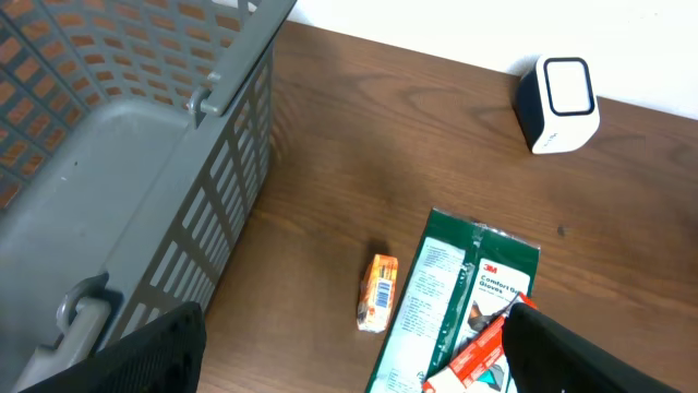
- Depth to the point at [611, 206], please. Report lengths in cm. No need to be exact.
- 51 centimeters or so.
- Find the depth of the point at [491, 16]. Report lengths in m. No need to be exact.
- Roughly 0.52 meters from the viewpoint.
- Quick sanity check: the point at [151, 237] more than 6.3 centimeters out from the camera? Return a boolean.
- true
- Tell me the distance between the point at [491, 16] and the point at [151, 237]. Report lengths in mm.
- 547 millimeters or so.
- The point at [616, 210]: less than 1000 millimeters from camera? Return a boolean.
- true
